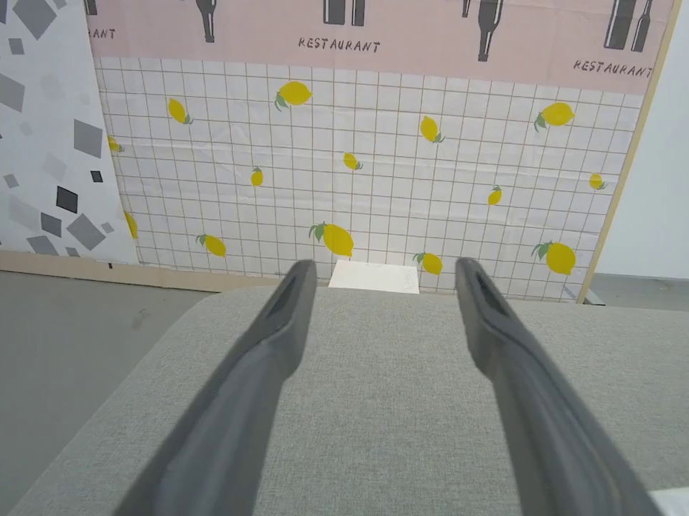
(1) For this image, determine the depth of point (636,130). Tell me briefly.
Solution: Approximately 73.8 centimeters.
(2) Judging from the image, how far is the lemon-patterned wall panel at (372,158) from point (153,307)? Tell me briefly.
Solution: Just about 76.3 centimeters.
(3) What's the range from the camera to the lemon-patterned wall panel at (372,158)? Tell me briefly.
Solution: Estimated at 84.9 centimeters.
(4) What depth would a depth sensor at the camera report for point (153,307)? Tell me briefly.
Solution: Roughly 106.4 centimeters.
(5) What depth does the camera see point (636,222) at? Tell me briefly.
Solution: Somewhere near 100.8 centimeters.
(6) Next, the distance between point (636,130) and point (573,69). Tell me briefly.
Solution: Around 21.3 centimeters.
